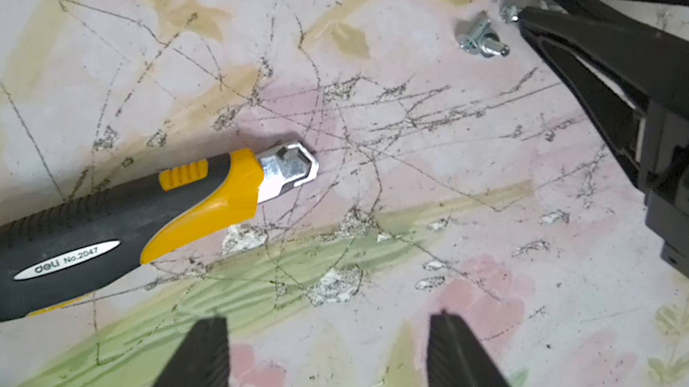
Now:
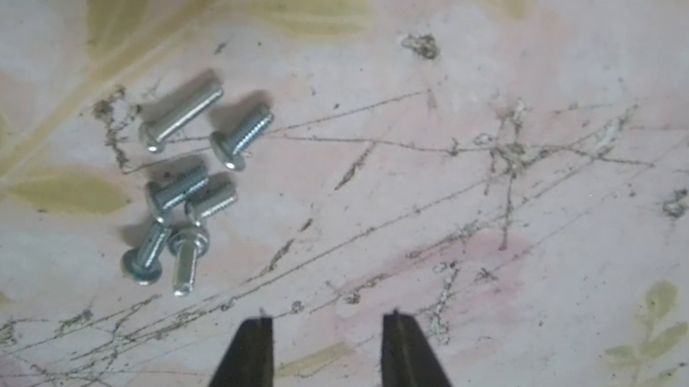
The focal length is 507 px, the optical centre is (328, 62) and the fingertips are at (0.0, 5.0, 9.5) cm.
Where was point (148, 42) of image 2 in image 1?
out of view
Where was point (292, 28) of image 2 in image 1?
out of view
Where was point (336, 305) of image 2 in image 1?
[539, 139]
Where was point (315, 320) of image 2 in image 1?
[522, 150]
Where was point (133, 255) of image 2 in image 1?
[453, 44]
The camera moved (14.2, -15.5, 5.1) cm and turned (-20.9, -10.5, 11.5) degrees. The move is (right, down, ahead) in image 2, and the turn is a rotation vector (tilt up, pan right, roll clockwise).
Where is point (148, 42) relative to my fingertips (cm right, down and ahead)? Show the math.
In image 1: out of view, so can't triangulate
Depth: about 11.5 cm
Right of the camera = (x - centre x) * depth / focal length = (148 - 328) * 11.5 / 507 = -4.1 cm
Down from the camera = (y - centre y) * depth / focal length = (42 - 62) * 11.5 / 507 = -0.5 cm
From the fingertips = (right, down, depth) - fingertips = (-4.1, -0.5, 11.5) - (0.0, 5.0, 9.5) = (-4.1, -5.5, 2.0) cm
Between the fingers? no
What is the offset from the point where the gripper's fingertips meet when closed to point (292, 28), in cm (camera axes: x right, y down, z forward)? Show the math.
In image 1: out of view, so can't triangulate
Depth: about 11.8 cm
Right of the camera = (x - centre x) * depth / focal length = (292 - 328) * 11.8 / 507 = -0.8 cm
Down from the camera = (y - centre y) * depth / focal length = (28 - 62) * 11.8 / 507 = -0.8 cm
From the fingertips = (right, down, depth) - fingertips = (-0.8, -0.8, 11.8) - (0.0, 5.0, 9.5) = (-0.8, -5.8, 2.3) cm
Between the fingers? no
